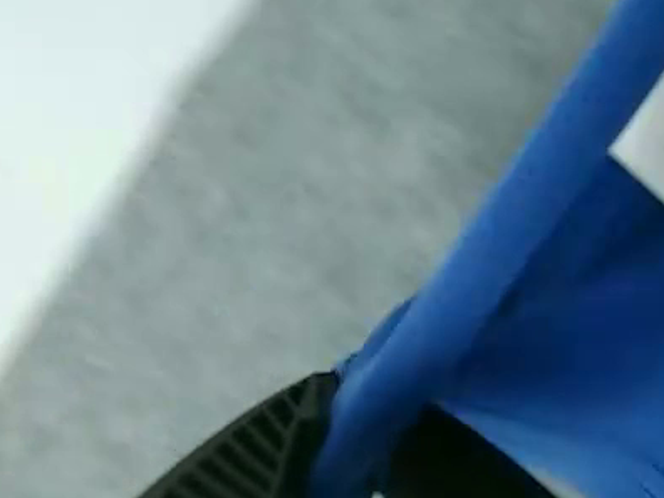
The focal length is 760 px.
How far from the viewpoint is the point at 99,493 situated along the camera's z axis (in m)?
0.35

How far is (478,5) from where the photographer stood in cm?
24.6

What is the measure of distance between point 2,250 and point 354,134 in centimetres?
17.8

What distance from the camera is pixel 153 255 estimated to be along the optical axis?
0.34 metres

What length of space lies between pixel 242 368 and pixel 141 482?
0.08 meters

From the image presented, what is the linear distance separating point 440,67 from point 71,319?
22.8cm

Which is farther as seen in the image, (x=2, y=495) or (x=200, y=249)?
(x=2, y=495)

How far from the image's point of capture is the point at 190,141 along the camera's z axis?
336 mm

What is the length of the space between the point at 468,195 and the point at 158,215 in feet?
0.53

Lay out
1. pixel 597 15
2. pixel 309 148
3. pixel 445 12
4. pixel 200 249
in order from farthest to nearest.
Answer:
pixel 200 249
pixel 309 148
pixel 445 12
pixel 597 15

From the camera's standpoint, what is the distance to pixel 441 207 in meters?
0.24

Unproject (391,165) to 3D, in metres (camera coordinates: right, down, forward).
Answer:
(0.021, -0.029, 0.261)

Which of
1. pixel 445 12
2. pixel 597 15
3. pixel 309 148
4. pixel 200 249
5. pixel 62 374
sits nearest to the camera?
pixel 597 15

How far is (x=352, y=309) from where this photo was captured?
263 millimetres

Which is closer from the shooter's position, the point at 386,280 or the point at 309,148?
the point at 386,280

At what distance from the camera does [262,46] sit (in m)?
0.31

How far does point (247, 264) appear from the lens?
0.994 ft

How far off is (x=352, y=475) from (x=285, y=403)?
1.6 cm

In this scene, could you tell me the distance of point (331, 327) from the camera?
10.59 inches

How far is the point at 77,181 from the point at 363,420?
0.26 m

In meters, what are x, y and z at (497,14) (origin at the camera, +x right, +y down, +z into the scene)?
(0.053, -0.075, 0.241)

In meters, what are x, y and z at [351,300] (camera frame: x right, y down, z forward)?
(0.007, 0.018, 0.264)
